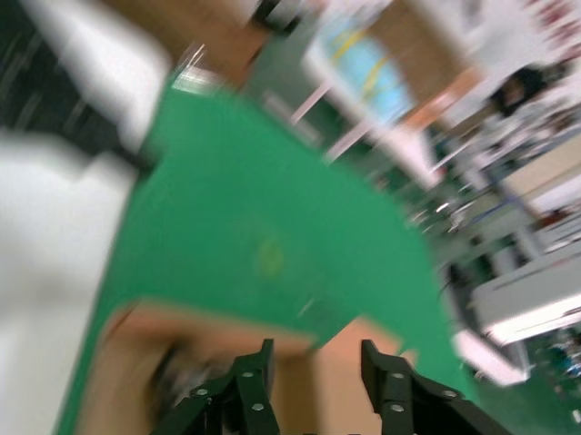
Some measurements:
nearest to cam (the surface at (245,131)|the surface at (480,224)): surface at (245,131)
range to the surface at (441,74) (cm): 119.0
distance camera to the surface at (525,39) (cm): 458.7
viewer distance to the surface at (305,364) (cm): 34.4
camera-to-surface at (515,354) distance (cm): 204.3
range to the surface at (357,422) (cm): 35.1
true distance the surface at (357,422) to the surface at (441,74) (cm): 117.2
